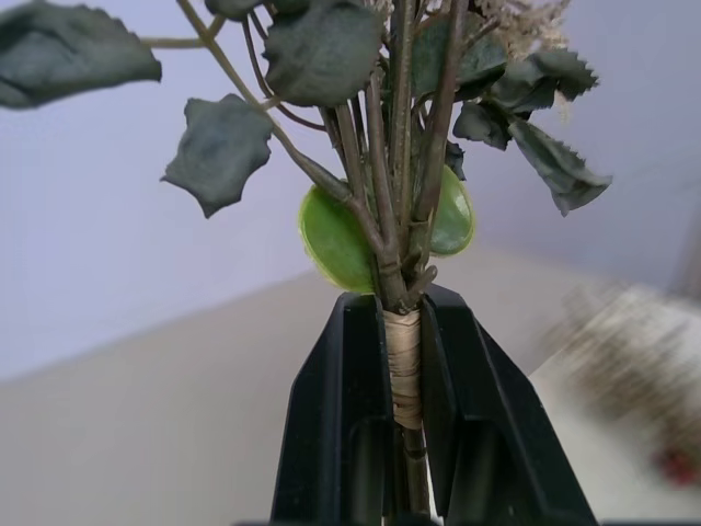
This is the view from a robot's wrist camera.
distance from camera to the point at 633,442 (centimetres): 39.4
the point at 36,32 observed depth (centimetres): 8.6
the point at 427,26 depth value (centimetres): 8.9
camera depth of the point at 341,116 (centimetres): 8.6
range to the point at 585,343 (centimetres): 43.0
